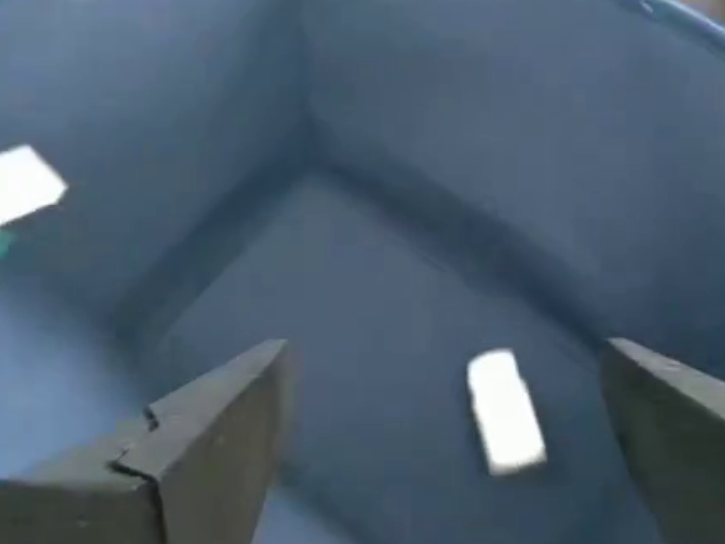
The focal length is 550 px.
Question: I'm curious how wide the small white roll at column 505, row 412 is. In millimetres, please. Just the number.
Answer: 43

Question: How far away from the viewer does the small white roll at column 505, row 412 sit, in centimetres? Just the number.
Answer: 39.4

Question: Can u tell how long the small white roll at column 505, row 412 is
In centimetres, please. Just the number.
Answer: 8.6

